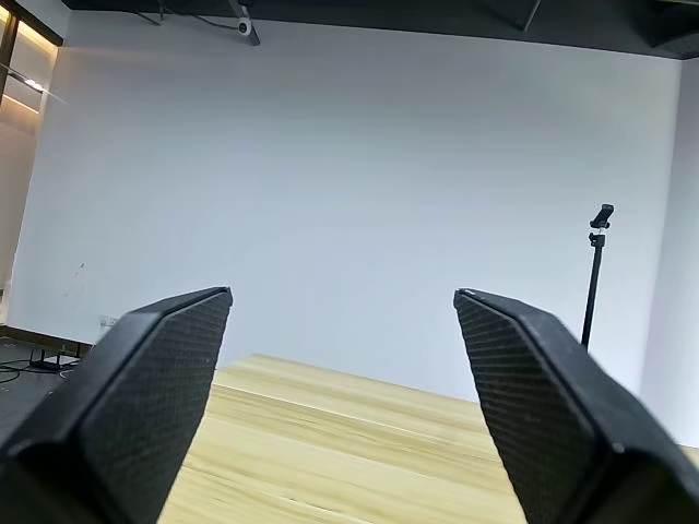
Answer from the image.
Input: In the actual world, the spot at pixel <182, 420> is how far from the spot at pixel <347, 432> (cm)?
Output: ~52.3 cm
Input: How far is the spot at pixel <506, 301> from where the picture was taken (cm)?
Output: It's roughly 8.0 cm from the lens.
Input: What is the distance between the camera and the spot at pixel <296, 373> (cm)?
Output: I'd say 81.6 cm.
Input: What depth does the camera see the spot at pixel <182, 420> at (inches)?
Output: I'd estimate 2.9 in.
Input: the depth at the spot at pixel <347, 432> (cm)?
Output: 54.6 cm from the camera.
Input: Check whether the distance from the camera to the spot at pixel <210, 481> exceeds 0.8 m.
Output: no
